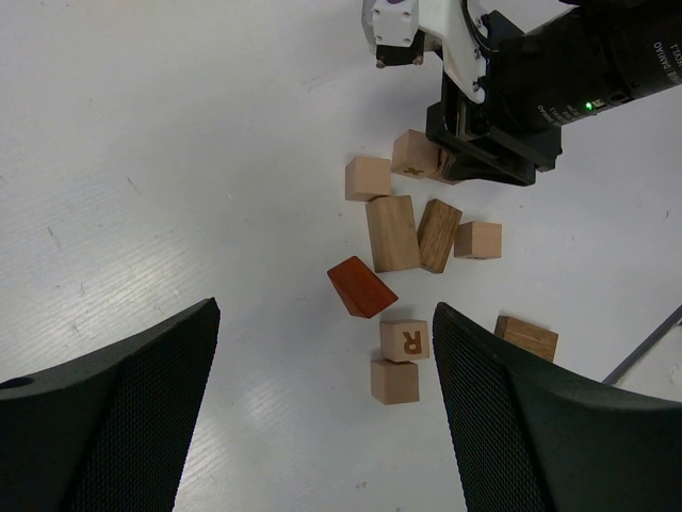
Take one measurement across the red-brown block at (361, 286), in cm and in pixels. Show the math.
Actual span ≈ 3.3 cm
Opposite edges: (341, 299), (376, 277)
Span in pixels = sqrt((376 - 341)^2 + (299 - 277)^2) = 41 px
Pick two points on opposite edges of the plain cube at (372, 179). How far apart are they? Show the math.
Actual span ≈ 3.6 cm
Opposite edges: (345, 179), (390, 179)
Span in pixels = 390 - 345 = 45 px
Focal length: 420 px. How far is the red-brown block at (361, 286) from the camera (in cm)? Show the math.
Distance from the camera = focal length * actual span / span in pixels = 420 * 3.3 / 41 = 33.8 cm
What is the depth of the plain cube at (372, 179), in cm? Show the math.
Distance from the camera = focal length * actual span / span in pixels = 420 * 3.6 / 45 = 33.6 cm
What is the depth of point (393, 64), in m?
0.220
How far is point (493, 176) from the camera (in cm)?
30.3
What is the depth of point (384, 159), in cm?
33.5
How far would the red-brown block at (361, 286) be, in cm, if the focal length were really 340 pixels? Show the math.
Distance from the camera = focal length * actual span / span in pixels = 340 * 3.3 / 41 = 27.4 cm
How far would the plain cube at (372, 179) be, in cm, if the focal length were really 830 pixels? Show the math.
Distance from the camera = focal length * actual span / span in pixels = 830 * 3.6 / 45 = 66.4 cm
